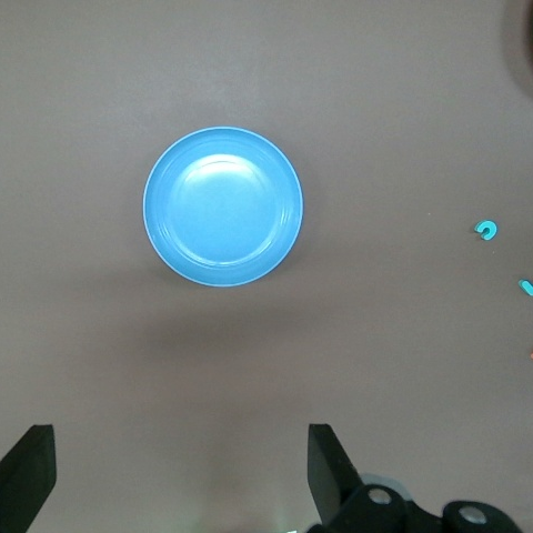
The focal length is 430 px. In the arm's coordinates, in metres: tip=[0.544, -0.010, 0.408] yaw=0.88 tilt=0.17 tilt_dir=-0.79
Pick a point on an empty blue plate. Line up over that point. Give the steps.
Empty blue plate: pixel (224, 208)
Going straight down, the gripper lands at: (207, 239)
Offset right in the picture ≈ 0.023 m
Offset up in the picture ≈ 0.040 m
Picture right, in the arm's axes = (cos(yaw), sin(yaw)) = (cos(0.88), sin(0.88)) = (0.637, 0.771)
Picture up, in the arm's axes = (-sin(yaw), cos(yaw)) = (-0.771, 0.637)
Move = offset right × picture right + offset up × picture up = 0.023 × (0.637, 0.771) + 0.040 × (-0.771, 0.637) = (-0.016, 0.043) m
Target = tip + move = (0.544, -0.010) + (-0.016, 0.043) = (0.528, 0.033) m
Distance to move = √((-0.016)² + 0.043²) = 0.046 m
Lined up before the move (within 0.02 m)? 0.046 ≥ 0.02, so no
